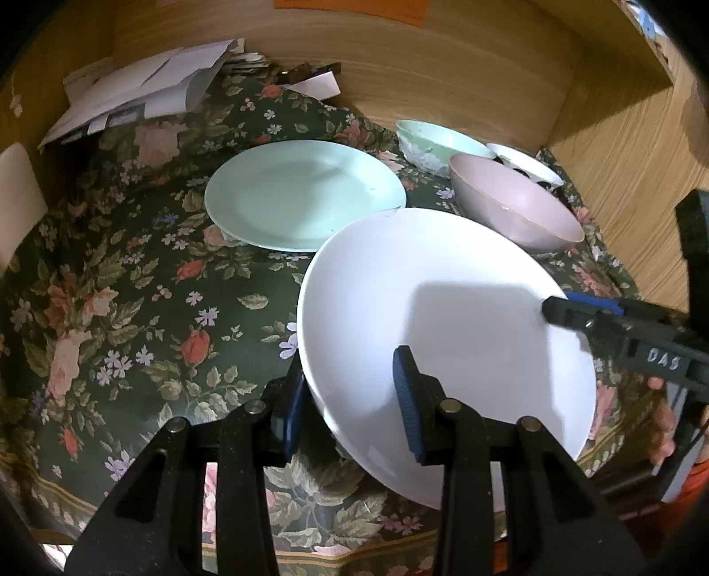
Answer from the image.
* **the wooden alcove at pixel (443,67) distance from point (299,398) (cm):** 45.2
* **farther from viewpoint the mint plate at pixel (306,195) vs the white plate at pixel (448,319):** mint plate
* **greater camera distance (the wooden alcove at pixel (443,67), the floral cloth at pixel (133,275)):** wooden alcove
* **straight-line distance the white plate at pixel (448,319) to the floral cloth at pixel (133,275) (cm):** 22.3
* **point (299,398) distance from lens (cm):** 8.4
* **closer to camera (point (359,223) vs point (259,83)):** point (359,223)
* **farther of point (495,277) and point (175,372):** point (495,277)
